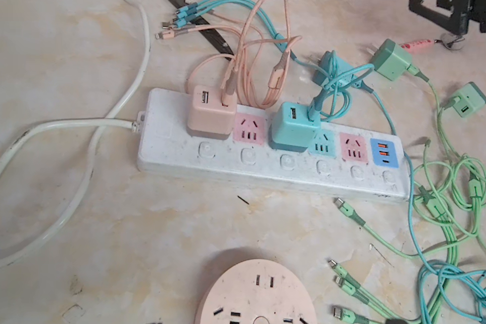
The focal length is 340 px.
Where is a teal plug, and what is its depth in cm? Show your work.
Pixel: (294, 129)
Opposite edges: (291, 151), (298, 104)
Size in pixels = √((298 - 291)² + (151 - 104)²) = 48 px
Real size ≈ 4.7 cm
Distance from the camera = focal length × real size / size in pixels = 340 × 4.7 / 48 = 33.3 cm
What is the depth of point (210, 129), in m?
0.318
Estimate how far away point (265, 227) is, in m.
0.346
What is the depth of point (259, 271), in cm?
29.4
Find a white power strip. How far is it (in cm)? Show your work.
Pixel: (352, 165)
Opposite edges: (141, 128), (407, 171)
Size in pixels = √((407 - 141)² + (171 - 128)²) = 269 px
Real size ≈ 29.8 cm
Distance from the camera = focal length × real size / size in pixels = 340 × 29.8 / 269 = 37.7 cm
